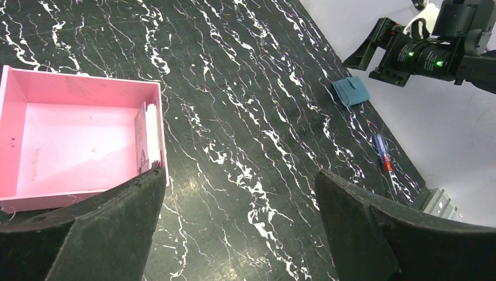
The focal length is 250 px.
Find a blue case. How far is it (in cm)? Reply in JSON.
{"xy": [350, 88], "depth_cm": 67.0}
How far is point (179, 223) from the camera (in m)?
0.363
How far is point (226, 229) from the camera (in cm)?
39.1
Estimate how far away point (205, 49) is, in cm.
52.1
